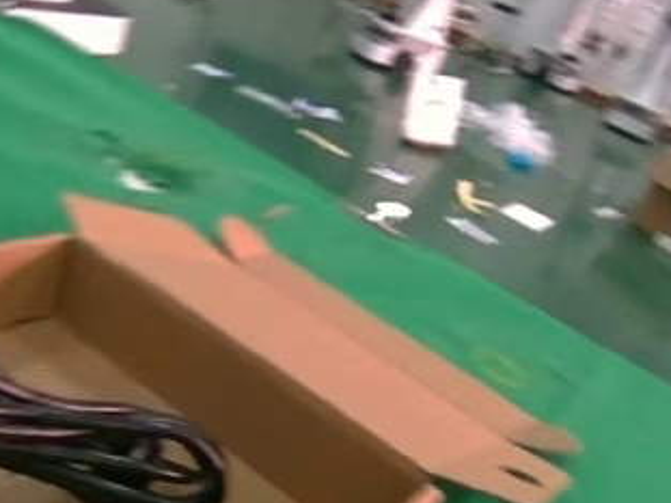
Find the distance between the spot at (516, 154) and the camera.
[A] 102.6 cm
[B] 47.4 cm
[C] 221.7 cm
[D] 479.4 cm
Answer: [D]
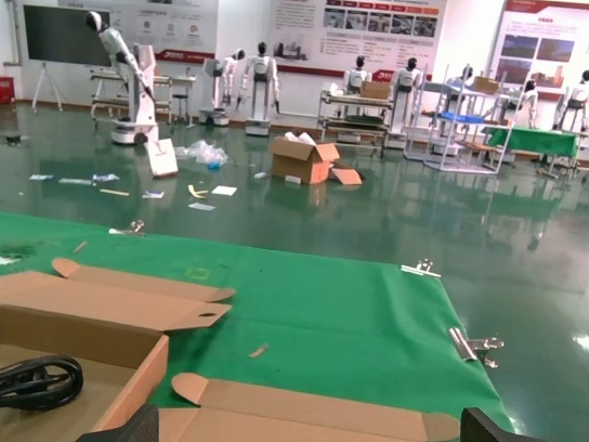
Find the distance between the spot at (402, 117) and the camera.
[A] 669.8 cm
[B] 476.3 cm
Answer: [A]
